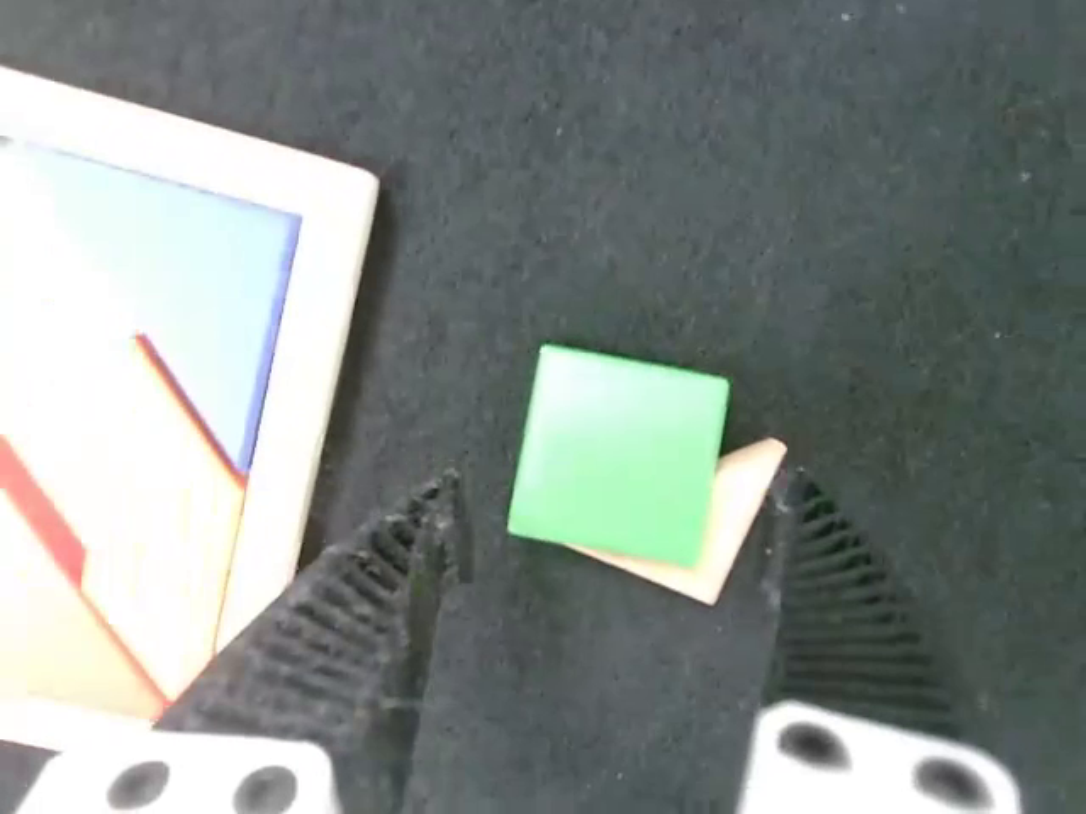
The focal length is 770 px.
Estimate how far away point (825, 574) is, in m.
0.105
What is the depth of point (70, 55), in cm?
13.5
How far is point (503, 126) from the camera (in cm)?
14.2
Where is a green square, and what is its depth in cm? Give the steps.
Location: (620, 450)
Edge pixels: (524, 438), (713, 473)
Span in the image = √((713 - 524)² + (473 - 438)²) = 192 px
Actual span ≈ 3.4 cm
Depth = focal length × actual span / span in the image = 770 × 3.4 / 192 = 13.6 cm
